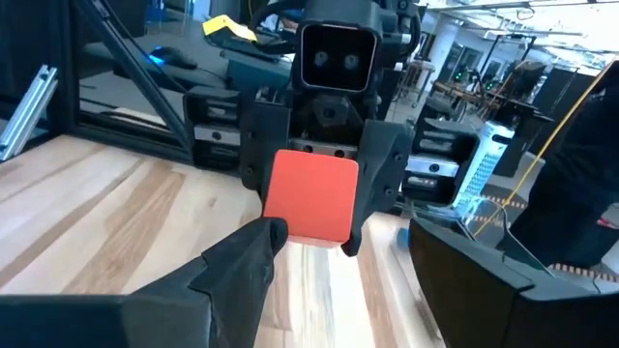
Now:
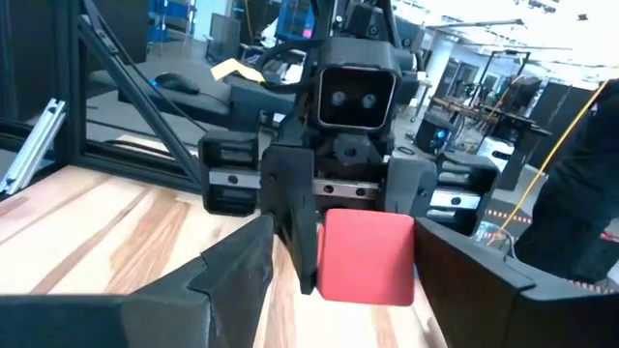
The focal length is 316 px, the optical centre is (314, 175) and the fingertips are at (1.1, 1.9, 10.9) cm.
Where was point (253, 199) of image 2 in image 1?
[238, 157]
